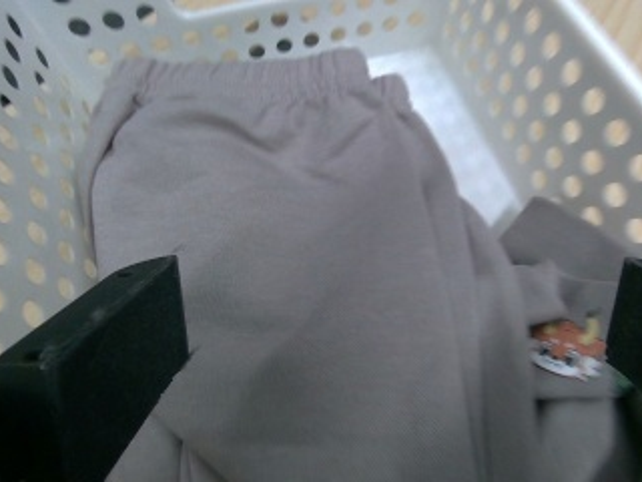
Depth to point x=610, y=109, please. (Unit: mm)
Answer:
The depth is 136 millimetres.
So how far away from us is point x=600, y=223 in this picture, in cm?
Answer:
I'd say 15.5 centimetres.
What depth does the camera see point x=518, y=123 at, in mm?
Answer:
Depth: 192 millimetres.
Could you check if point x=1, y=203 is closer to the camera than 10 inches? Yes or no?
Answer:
Yes.
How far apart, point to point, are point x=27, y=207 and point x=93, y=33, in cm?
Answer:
Estimated: 10.3 centimetres.
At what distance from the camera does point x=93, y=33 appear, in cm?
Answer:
The camera is 21.4 centimetres from point x=93, y=33.
